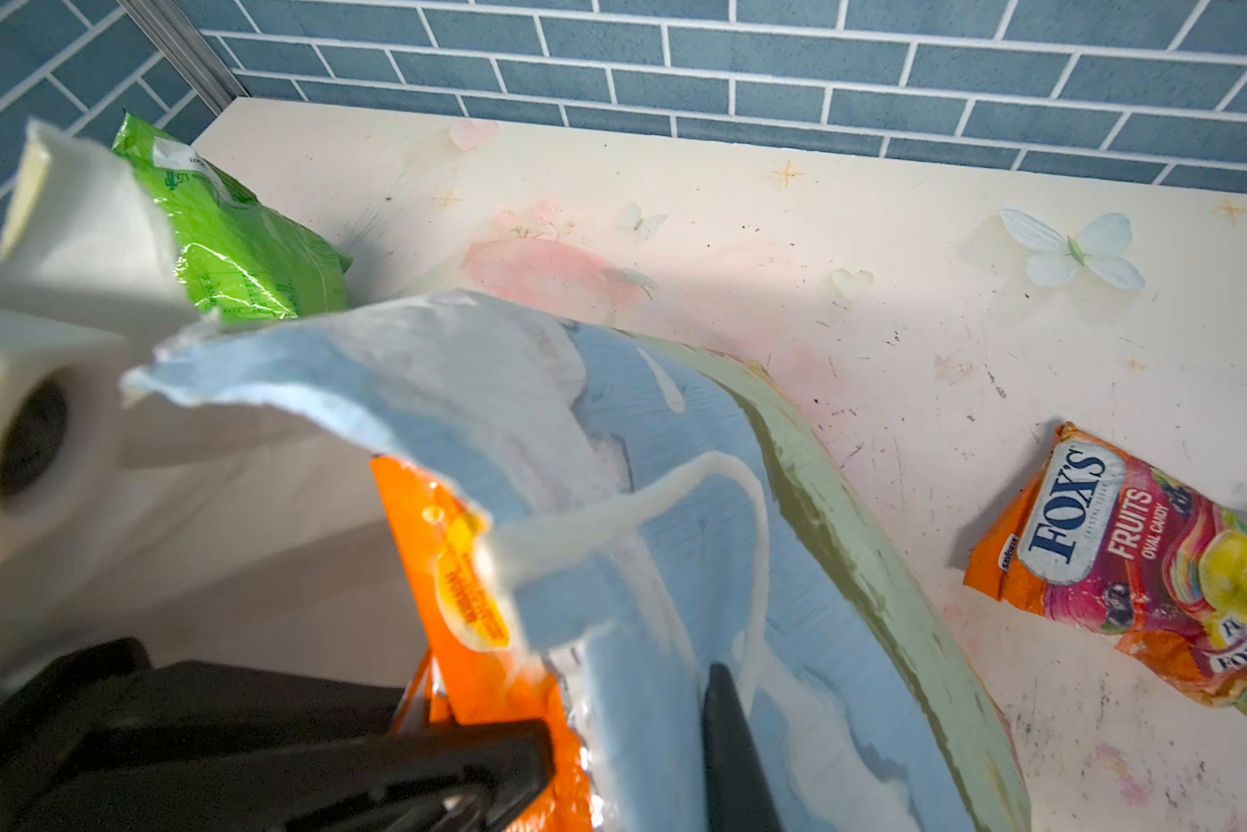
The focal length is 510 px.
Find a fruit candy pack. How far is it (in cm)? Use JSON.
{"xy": [1115, 554], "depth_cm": 27.4}
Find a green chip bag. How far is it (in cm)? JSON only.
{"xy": [257, 268], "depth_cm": 32.7}
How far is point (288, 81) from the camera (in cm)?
60.4
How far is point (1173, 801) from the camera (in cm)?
26.1
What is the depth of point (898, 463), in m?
0.353
